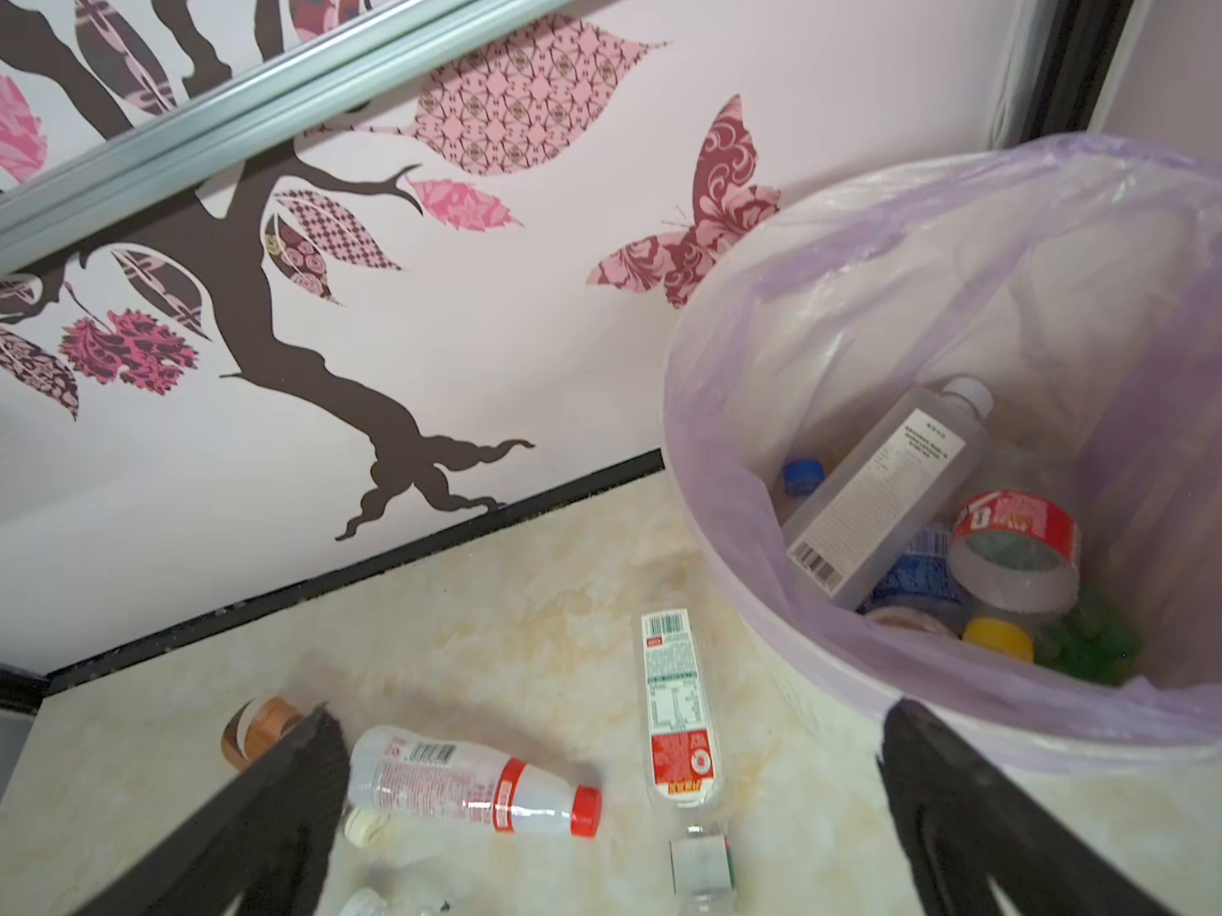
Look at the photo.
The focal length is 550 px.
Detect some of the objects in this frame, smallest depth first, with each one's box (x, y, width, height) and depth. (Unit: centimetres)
- clear plastic bottle: [947, 442, 135, 219], 30.7 cm
- clear plastic bottle: [783, 377, 209, 233], 32.1 cm
- white and red carton: [641, 608, 76, 199], 37.9 cm
- white bottle with red cap: [348, 726, 253, 112], 43.5 cm

